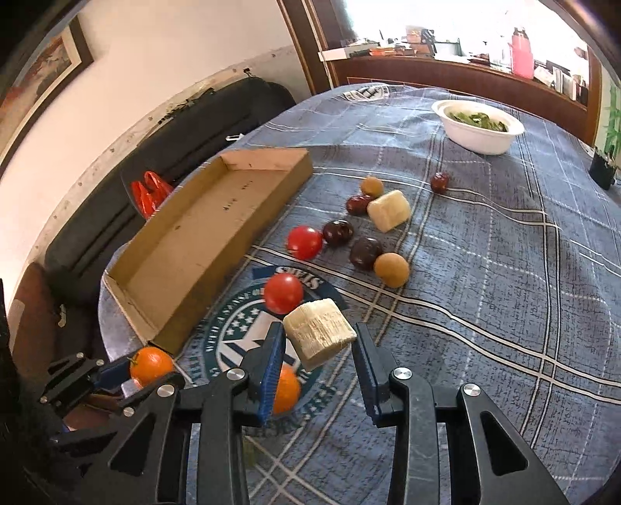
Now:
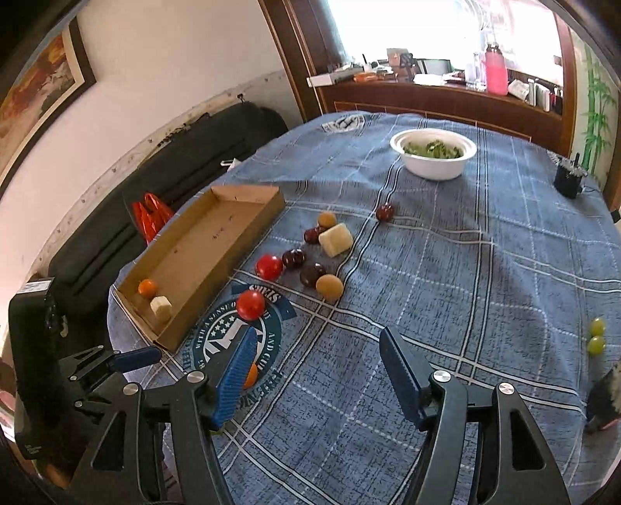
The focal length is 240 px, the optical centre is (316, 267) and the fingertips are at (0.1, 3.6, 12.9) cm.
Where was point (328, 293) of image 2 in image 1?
[390, 278]
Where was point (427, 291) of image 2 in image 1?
[502, 277]
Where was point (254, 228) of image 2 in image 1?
[276, 198]
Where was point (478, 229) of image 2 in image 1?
[541, 210]
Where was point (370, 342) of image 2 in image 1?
[453, 342]
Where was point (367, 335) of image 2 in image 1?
[449, 332]
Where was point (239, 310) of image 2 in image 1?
[267, 300]
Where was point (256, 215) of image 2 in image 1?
[279, 183]
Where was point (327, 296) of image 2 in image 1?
[388, 281]
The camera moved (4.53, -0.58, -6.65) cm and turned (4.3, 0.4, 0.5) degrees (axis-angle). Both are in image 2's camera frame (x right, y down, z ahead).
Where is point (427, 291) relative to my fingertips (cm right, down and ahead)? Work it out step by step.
Same point in image 1: (502, 277)
Lens distortion: too large to triangulate
Depth by eye ≈ 22.8 cm
Right of the camera ≈ 11.4 cm
Down from the camera ≈ 2.5 cm
Offset = (right, down, depth) − fingertips = (11.4, 2.5, 22.8) − (0.1, 3.6, 12.9) = (11.3, -1.1, 9.9) cm
Would the fingertips close on that exact spot? no
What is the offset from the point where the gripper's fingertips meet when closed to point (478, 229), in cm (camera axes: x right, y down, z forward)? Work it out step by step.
Same point in image 1: (541, 210)
Lens distortion: too large to triangulate
Depth by eye ≈ 23.8 cm
Right of the camera ≈ 19.6 cm
Down from the camera ≈ -4.5 cm
Offset = (right, down, depth) − fingertips = (19.6, -4.5, 23.8) − (0.1, 3.6, 12.9) = (19.5, -8.1, 10.9) cm
Would the fingertips close on that exact spot? no
